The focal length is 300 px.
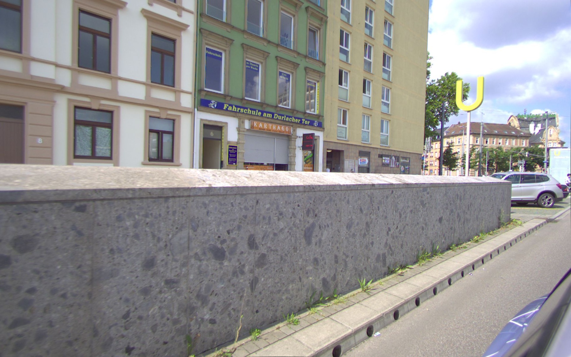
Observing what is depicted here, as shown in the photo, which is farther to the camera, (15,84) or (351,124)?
(351,124)

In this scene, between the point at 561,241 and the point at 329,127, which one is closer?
the point at 561,241

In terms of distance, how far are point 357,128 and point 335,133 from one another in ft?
8.40

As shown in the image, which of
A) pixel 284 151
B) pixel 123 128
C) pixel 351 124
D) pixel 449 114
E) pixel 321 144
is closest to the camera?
pixel 123 128

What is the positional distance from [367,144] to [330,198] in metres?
21.1

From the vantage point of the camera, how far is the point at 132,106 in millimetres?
12188

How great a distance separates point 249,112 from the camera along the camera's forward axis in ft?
52.0

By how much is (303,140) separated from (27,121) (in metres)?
13.0

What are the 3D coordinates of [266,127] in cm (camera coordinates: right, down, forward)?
(-84, -255, 1652)

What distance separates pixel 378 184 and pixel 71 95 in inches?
460

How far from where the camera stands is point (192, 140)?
13840 mm

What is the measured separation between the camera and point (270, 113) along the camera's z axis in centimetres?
1673

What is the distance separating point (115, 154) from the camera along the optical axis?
11825mm

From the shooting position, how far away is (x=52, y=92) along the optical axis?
33.9ft

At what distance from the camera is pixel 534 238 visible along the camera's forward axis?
7059mm

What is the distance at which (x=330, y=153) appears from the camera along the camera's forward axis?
2288 centimetres

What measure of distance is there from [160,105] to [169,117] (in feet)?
2.20

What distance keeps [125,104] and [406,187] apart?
38.0ft

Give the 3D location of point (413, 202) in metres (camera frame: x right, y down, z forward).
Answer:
(2.01, 0.40, 4.51)

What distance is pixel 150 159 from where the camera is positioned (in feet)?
42.2

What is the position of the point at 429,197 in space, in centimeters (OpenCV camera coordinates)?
(245, 36, 489)

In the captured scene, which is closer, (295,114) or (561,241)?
(561,241)

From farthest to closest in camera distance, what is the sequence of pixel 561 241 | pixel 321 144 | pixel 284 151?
pixel 321 144 > pixel 284 151 > pixel 561 241
